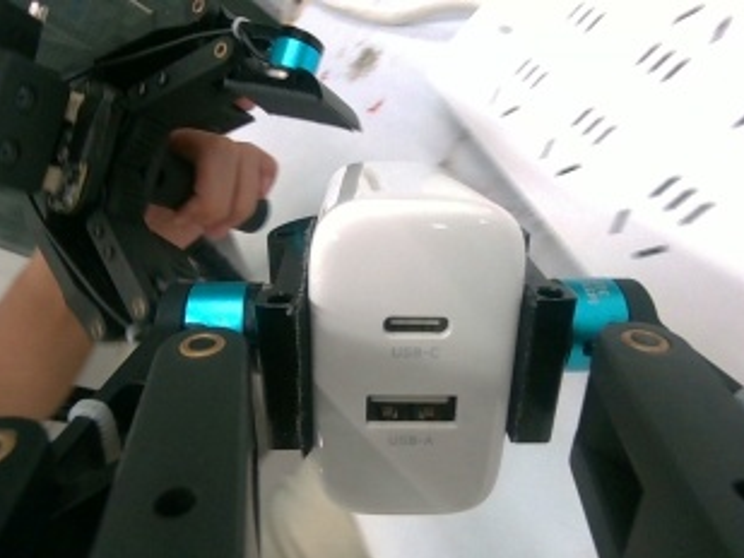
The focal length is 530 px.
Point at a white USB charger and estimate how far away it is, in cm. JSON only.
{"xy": [408, 349], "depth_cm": 8.7}
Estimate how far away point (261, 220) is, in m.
0.28
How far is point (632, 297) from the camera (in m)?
0.09
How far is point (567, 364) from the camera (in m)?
0.09
